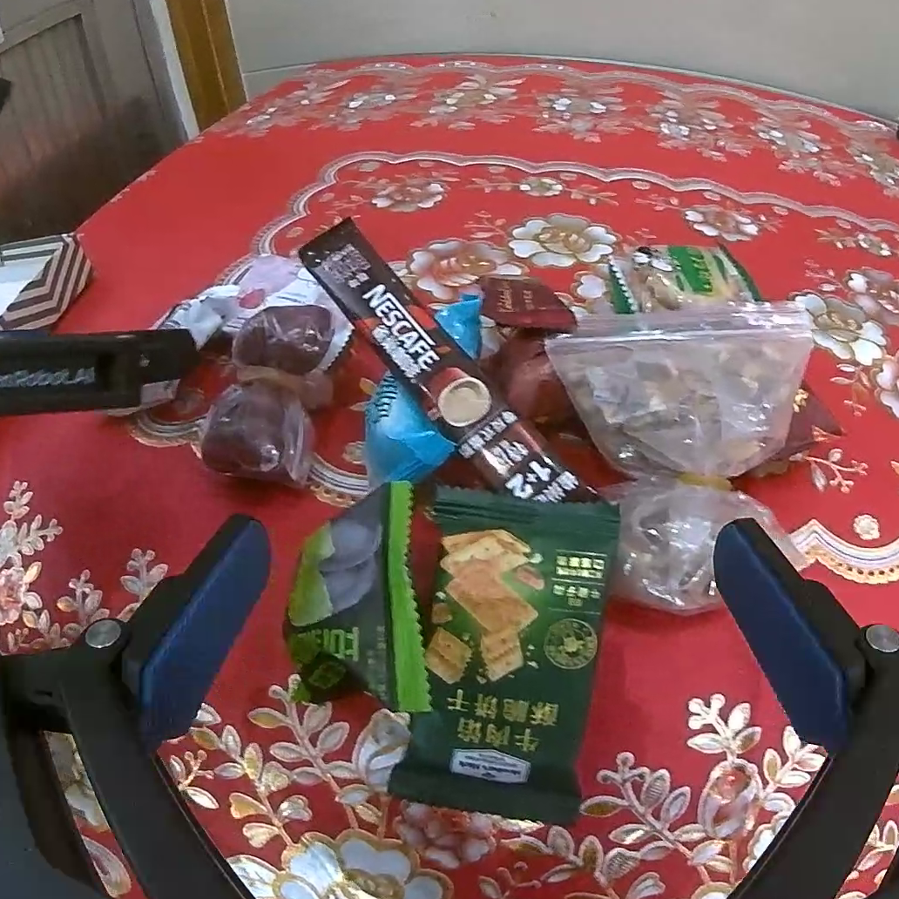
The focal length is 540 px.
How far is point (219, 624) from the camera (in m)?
0.080
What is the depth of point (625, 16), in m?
0.523
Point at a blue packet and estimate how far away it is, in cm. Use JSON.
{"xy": [403, 448], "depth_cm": 16.2}
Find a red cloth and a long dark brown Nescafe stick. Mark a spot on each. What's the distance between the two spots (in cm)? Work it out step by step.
Red cloth: pixel (84, 499), depth ≈ 18.3 cm
Long dark brown Nescafe stick: pixel (384, 310), depth ≈ 18.1 cm
Difference across the image ≈ 16.3 cm
Depth difference = 18.3 - 18.1 = 0.2 cm
Total distance = sqrt(difference across the image^2 + depth difference^2) = sqrt(16.3^2 + 0.2^2) = 16.3 cm
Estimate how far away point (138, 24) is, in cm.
49.7
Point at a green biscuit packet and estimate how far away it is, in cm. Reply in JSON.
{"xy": [520, 577], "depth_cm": 13.8}
